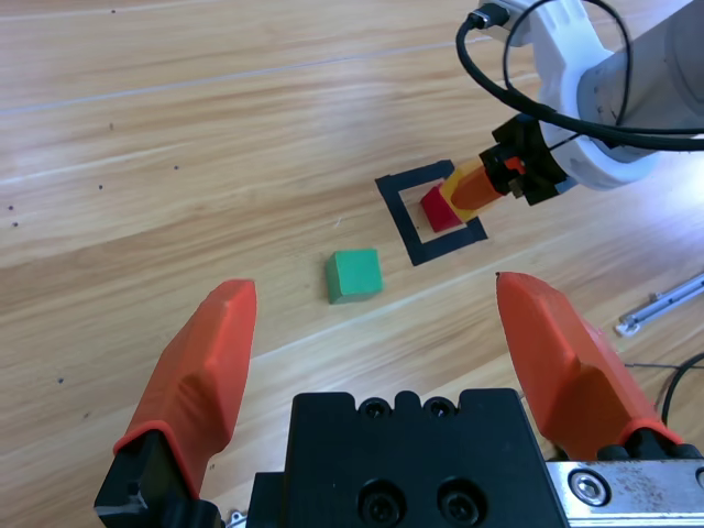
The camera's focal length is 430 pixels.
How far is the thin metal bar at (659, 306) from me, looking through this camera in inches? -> Maybe 20.1 in.
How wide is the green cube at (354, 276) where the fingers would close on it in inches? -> The green cube at (354, 276): about 2.2 in.
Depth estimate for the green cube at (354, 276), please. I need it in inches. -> About 15.1 in.
